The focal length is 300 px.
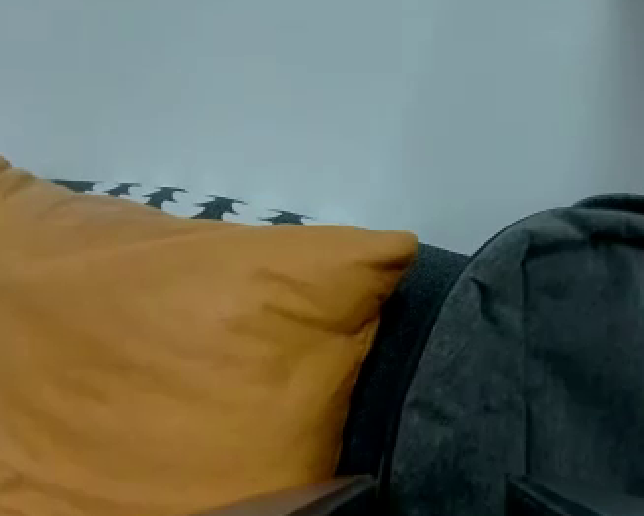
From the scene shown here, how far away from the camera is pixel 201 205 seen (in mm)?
288

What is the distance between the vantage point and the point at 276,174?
0.942ft

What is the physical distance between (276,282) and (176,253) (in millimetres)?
53

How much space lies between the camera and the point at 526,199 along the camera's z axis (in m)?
0.220

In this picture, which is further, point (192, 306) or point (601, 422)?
point (192, 306)

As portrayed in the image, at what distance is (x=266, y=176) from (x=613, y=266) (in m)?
0.276

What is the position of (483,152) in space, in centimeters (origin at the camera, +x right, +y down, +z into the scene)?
(12.6, -9.5, 22.5)

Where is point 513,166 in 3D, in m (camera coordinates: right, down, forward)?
(0.152, -0.086, 0.218)

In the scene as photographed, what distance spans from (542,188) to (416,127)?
121mm

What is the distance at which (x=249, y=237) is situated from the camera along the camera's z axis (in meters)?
0.162

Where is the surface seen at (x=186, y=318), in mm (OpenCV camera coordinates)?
(-63, 25, 141)

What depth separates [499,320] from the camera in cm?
9.6

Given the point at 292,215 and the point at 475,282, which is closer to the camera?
the point at 475,282

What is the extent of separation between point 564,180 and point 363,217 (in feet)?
0.600

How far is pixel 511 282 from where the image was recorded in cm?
9.9

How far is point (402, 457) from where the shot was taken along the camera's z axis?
0.081 m

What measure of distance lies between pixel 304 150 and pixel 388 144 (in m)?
0.073

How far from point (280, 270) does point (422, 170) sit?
0.160 metres

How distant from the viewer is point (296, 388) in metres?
0.142

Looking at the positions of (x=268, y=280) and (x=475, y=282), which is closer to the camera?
(x=475, y=282)

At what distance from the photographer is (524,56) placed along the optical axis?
8.06 inches
